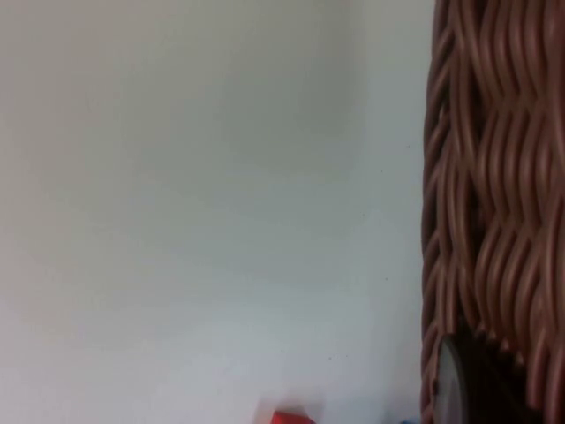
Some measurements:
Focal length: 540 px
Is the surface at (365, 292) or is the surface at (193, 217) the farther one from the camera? the surface at (365, 292)
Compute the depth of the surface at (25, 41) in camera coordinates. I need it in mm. Roughly 278 mm from the viewpoint.
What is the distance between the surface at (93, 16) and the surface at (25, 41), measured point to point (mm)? About 37 mm, straight-line.
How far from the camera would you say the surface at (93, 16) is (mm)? About 290 mm.
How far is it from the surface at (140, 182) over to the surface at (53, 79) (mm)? Close to 69 mm.
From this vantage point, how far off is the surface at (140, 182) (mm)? 308 mm from the camera.
